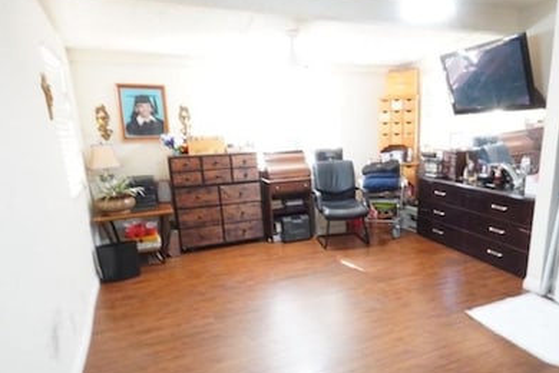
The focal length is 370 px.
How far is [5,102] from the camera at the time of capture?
1784 millimetres

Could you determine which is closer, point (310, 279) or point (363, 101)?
point (310, 279)

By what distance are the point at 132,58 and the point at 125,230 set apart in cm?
194

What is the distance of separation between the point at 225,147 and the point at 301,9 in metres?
2.21

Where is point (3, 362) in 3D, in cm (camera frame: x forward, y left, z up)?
(126, 86, -57)

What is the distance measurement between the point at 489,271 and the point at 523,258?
339mm

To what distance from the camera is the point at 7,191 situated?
1616mm

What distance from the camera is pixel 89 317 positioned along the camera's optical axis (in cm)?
286

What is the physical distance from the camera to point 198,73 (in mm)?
4848

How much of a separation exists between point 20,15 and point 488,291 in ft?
11.9

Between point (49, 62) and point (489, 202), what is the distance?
3.79 m

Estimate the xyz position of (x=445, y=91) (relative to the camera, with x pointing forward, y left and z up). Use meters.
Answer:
(4.58, -2.09, 1.18)

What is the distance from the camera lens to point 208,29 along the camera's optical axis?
146 inches

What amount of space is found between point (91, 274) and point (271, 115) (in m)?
2.86

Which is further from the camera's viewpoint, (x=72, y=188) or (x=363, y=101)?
(x=363, y=101)

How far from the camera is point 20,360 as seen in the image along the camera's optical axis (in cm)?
141

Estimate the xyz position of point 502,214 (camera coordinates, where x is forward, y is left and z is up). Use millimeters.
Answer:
(3186, -2069, -257)

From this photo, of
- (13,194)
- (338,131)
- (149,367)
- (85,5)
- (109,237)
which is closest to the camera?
(13,194)

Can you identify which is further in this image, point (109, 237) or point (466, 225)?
point (109, 237)

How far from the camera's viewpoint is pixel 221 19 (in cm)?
338

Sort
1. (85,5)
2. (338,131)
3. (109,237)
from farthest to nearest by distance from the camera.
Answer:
(338,131) → (109,237) → (85,5)

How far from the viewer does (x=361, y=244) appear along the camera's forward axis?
4332 mm

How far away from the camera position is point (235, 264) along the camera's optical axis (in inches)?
157
